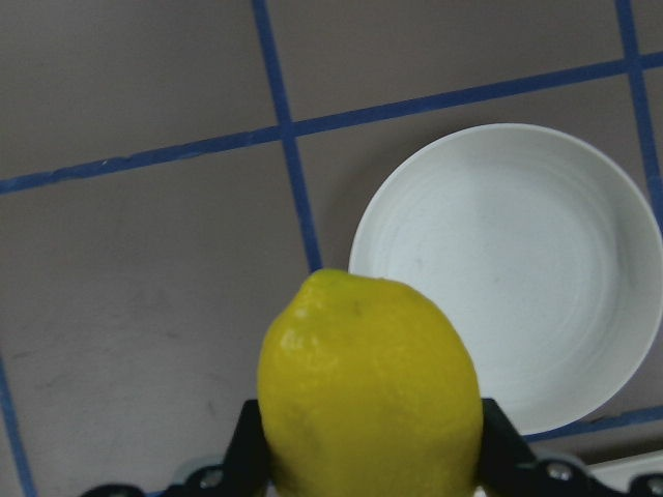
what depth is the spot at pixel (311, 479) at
That's 129mm.
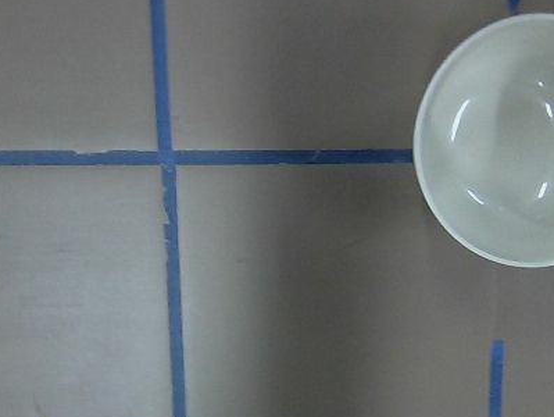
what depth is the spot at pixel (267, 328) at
That's 484mm.
